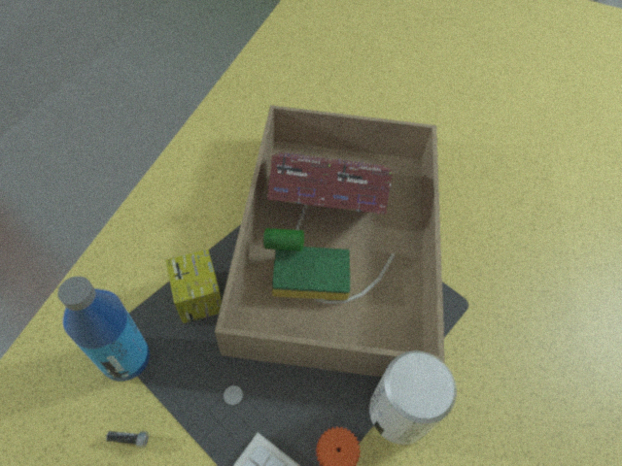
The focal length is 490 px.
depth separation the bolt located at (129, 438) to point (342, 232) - 0.181 metres.
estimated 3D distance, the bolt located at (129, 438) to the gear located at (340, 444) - 0.235 metres.
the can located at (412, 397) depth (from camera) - 0.493 metres.
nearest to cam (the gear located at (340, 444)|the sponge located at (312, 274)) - The gear.
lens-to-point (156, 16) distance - 2.461 metres.
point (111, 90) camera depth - 2.146 metres.
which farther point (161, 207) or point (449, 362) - Point (161, 207).
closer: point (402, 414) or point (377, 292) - Point (402, 414).
